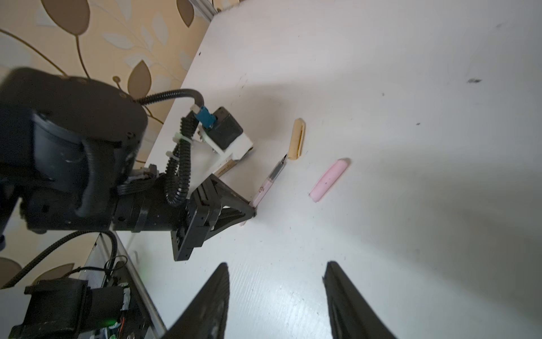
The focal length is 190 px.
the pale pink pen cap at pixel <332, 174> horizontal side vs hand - Right.
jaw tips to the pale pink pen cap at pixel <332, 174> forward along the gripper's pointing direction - 136 millimeters.
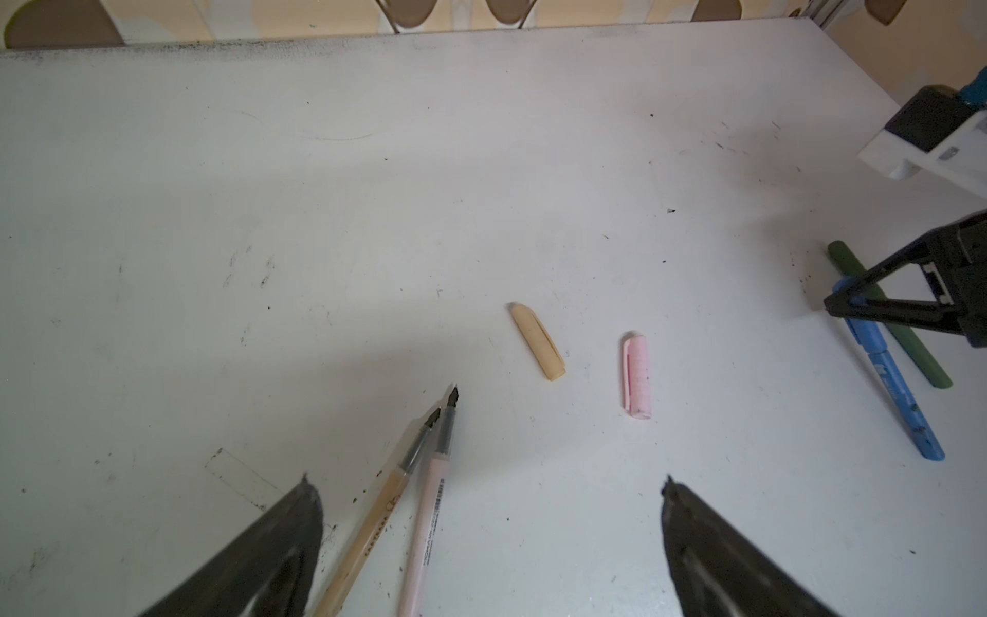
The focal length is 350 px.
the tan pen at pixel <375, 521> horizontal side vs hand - Left.
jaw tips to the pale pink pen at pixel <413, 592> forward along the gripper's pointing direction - 44 millimeters.
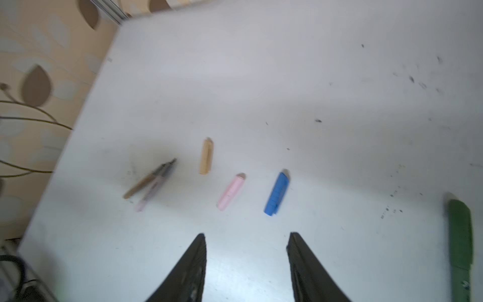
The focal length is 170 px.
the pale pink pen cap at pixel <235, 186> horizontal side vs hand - Left.
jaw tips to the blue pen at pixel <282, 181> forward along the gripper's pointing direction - 129 millimeters.
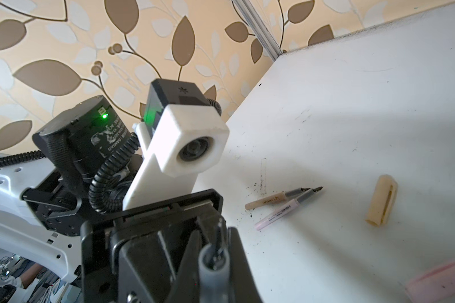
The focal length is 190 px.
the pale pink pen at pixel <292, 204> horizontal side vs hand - Right.
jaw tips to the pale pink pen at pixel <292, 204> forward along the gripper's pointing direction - 154 millimeters.
